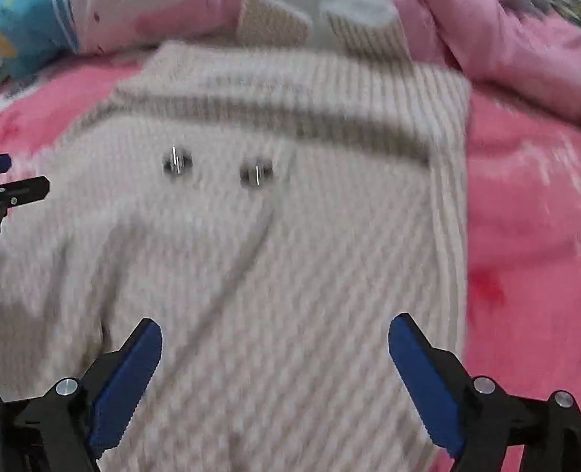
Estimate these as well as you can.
depth at the surface at (404,294) ... 0.193 m
the surface at (197,348) camera distance ... 0.177 m
the surface at (433,237) depth ... 0.211 m
sensor-to-surface at (251,23) distance ... 0.371 m
